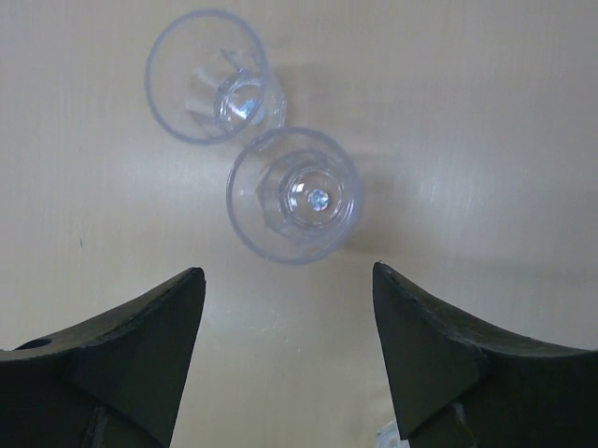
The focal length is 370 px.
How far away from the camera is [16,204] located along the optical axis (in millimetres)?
292

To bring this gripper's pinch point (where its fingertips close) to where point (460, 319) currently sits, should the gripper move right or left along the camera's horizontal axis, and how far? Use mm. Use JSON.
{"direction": "right", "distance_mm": 44}

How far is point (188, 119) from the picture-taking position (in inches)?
10.05

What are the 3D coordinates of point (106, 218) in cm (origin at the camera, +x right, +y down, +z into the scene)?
(-14.6, -0.6, 27.5)

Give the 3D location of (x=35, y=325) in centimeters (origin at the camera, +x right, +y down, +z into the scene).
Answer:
(-21.5, 8.0, 29.7)

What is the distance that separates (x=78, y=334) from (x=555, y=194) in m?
0.239

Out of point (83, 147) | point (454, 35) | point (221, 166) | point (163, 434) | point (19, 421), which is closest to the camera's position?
point (19, 421)

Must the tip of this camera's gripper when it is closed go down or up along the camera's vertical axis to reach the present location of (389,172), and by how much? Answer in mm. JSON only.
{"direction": "up", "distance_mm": 53}

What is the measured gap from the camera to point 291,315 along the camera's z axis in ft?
0.820

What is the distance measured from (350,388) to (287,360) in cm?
4.6

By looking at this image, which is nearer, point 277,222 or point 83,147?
point 277,222

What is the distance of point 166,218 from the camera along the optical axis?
26.5 centimetres

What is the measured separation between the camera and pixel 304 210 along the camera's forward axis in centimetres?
24.2

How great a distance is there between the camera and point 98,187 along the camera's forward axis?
0.275 meters

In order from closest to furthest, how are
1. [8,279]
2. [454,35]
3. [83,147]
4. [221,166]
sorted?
1. [454,35]
2. [221,166]
3. [83,147]
4. [8,279]

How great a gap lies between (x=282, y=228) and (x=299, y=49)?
116mm

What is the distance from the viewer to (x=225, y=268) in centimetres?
25.8

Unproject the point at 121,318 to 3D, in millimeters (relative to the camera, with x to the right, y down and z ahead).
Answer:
(-45, 23, 91)

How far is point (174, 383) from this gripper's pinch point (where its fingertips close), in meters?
0.057

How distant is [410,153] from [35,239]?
29.1 cm

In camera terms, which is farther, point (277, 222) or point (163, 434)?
point (277, 222)

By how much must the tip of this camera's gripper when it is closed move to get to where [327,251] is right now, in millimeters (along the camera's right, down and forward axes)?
(22, -3, 92)

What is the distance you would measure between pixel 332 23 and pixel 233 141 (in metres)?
0.098

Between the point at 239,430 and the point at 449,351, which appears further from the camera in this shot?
the point at 239,430

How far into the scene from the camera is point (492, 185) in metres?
0.218

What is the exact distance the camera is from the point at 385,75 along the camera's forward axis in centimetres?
22.6

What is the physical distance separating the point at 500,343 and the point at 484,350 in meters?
0.010
